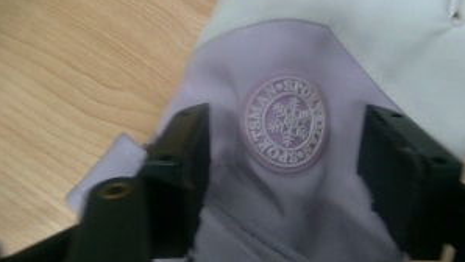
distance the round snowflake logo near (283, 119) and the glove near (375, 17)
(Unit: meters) 0.05
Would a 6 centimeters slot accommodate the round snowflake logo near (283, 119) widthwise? Yes.
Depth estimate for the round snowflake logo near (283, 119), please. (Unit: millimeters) 110
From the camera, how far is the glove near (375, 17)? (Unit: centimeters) 12
